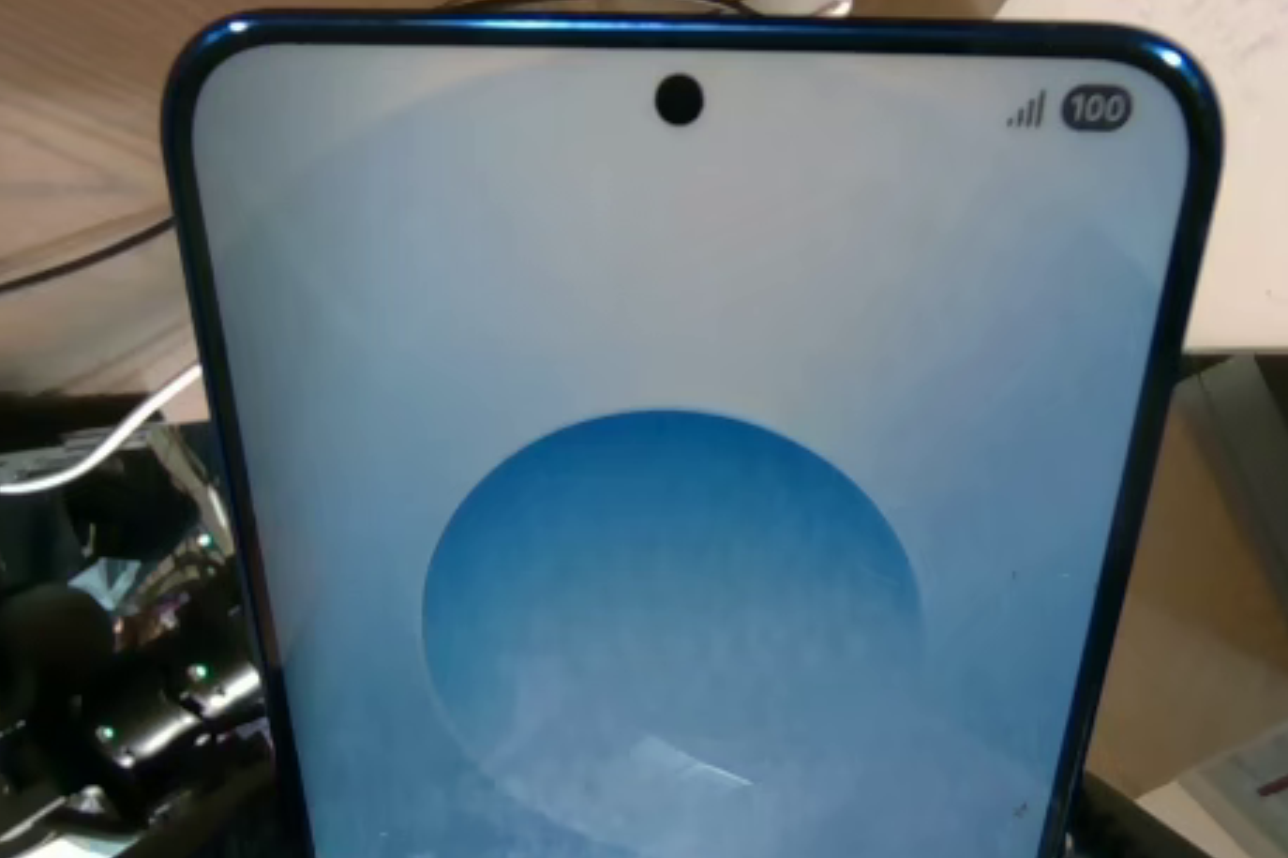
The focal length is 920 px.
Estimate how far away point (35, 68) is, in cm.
26.6
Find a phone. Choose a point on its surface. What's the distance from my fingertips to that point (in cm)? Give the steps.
Where the fingertips would meet: pixel (673, 816), depth ≈ 9.5 cm
Phone: pixel (690, 299), depth ≈ 7.0 cm
Forward = object depth - fingertip depth = 7.0 - 9.5 = -2.5 cm
Right of the fingertips ≈ 0.2 cm
Down from the fingertips ≈ -4.8 cm
Distance = √(forward² + right² + down²) = √((-2.5)² + 0.2² + (-4.8)²) = 5.4 cm
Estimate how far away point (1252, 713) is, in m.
0.922
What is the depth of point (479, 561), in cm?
7.8
